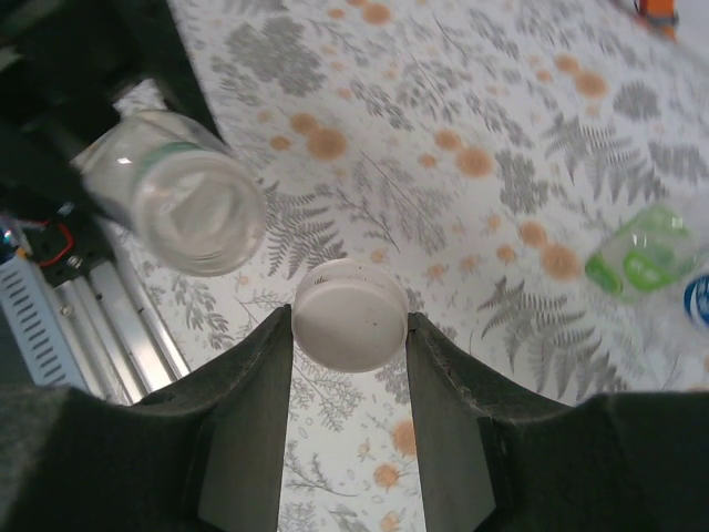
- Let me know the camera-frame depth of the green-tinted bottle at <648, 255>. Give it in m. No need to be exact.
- Maybe 0.36 meters.
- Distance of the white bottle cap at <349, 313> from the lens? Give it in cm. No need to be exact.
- I'd estimate 14 centimeters.
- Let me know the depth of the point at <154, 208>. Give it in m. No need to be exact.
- Roughly 0.13 meters from the viewpoint.
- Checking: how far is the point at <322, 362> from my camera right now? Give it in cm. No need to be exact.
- Close to 15 centimeters.
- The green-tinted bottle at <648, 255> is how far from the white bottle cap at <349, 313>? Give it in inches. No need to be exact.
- About 13 inches apart.
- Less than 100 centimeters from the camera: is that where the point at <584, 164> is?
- Yes.
